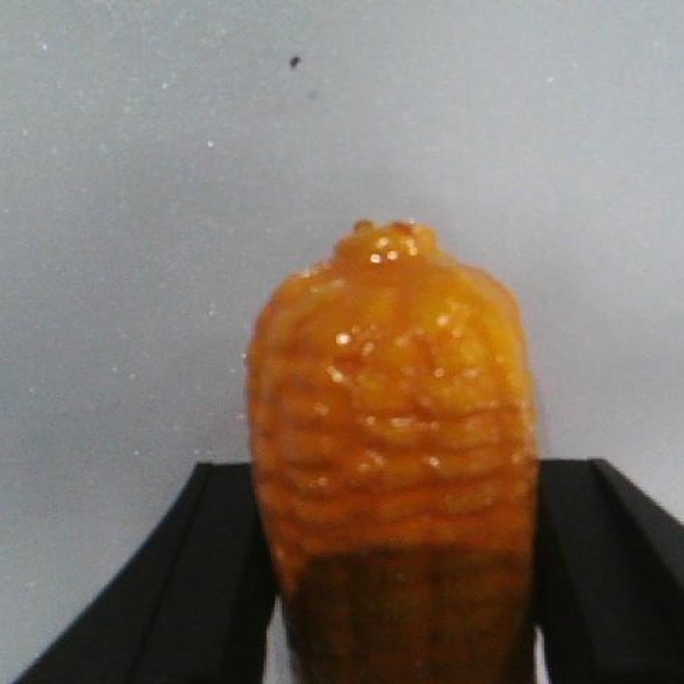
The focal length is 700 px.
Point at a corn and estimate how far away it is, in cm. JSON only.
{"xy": [392, 395], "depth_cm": 8.8}
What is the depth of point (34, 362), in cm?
13.5
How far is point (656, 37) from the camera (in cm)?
13.1
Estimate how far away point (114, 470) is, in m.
0.14
